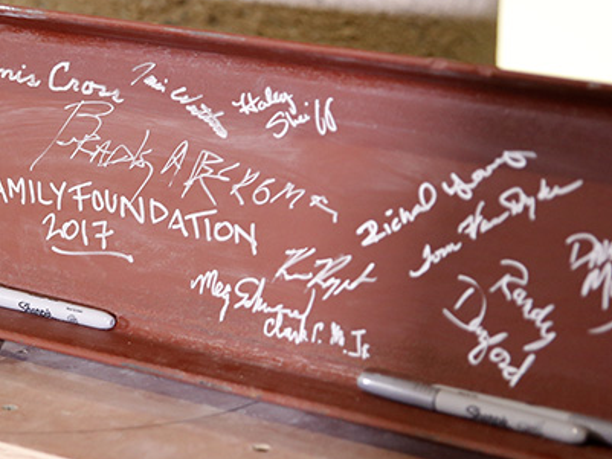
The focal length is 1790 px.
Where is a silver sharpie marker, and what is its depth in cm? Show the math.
Position in the image: (472, 406)
Edge pixels: (359, 378), (585, 433)
Apparent size = sqrt((585 - 359)**2 + (433 - 378)**2) = 233 px
Real size ~ 13.4 cm
Depth = focal length * real size / apparent size = 1790 * 13.4 / 233 = 102.9 cm
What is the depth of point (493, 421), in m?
1.027
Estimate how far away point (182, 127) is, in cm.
111.3
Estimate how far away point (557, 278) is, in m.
1.025
